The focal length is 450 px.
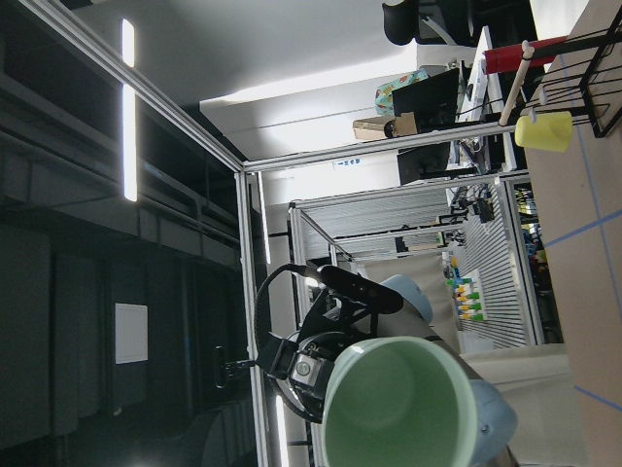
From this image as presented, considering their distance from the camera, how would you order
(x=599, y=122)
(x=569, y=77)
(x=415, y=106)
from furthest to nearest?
(x=415, y=106)
(x=569, y=77)
(x=599, y=122)

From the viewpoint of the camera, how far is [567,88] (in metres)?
0.985

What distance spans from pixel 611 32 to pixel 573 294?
2.116ft

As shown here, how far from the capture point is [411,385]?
31.4 cm

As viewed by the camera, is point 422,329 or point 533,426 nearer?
point 422,329

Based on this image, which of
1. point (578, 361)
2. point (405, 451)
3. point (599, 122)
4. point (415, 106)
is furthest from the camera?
point (415, 106)

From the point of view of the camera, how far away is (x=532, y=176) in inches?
53.17

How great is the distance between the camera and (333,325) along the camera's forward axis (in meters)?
0.425

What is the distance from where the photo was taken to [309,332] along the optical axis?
423mm

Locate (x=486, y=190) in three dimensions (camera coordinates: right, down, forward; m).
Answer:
(0.803, -0.190, 2.055)

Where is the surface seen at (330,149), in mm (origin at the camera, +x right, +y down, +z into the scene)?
(66, -275, 1498)

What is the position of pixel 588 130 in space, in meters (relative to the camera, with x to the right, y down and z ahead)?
(0.580, -0.211, 0.935)

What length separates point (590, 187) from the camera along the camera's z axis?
959 millimetres

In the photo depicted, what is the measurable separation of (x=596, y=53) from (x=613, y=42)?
0.149 metres

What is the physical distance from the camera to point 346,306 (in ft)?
1.423

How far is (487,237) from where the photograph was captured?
2247mm

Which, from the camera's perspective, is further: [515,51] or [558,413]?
[558,413]

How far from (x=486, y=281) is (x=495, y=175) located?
28.01 inches

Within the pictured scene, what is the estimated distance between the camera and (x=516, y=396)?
1.552 meters

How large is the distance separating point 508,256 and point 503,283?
196 mm

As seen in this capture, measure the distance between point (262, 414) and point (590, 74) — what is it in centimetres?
126.4

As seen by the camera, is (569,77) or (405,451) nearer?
(405,451)

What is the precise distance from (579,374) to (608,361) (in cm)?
21.6
